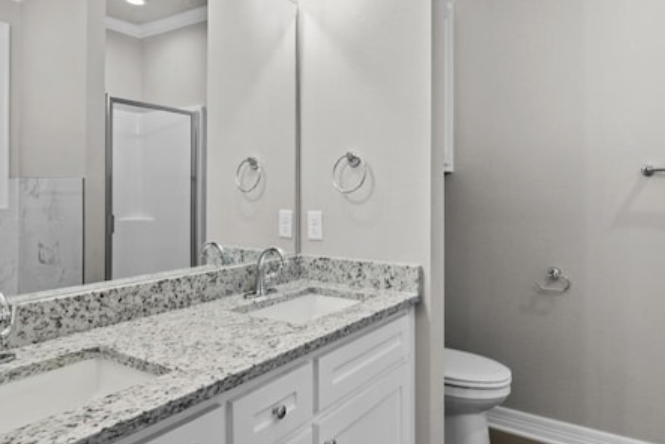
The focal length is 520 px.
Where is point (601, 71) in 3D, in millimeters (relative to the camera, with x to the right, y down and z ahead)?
(1252, -699, 2455)

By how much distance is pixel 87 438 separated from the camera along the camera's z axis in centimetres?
77

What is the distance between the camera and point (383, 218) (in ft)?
6.36

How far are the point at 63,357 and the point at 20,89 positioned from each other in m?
0.64

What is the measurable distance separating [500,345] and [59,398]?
2208 millimetres

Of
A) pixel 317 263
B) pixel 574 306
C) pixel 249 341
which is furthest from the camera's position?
pixel 574 306

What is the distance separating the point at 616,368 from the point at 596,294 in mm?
357

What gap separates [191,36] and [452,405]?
5.83 feet

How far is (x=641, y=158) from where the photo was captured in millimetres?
2352

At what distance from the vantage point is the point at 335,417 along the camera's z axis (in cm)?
140

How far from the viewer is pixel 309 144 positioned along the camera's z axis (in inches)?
84.1

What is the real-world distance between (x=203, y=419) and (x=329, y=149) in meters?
1.30

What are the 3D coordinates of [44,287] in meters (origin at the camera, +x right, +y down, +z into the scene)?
(-0.73, 0.17, 1.33)

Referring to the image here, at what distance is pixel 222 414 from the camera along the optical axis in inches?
40.9

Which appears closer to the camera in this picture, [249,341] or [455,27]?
[249,341]

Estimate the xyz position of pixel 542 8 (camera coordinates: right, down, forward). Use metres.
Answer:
(1.03, -1.04, 2.60)

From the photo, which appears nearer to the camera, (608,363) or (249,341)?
(249,341)

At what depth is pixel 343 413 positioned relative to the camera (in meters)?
1.43

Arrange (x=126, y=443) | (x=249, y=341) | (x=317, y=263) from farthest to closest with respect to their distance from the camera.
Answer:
1. (x=317, y=263)
2. (x=249, y=341)
3. (x=126, y=443)

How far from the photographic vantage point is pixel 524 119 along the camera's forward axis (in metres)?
2.66

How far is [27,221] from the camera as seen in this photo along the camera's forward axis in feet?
4.31

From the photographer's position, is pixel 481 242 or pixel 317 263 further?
pixel 481 242

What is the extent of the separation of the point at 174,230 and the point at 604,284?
1963 mm
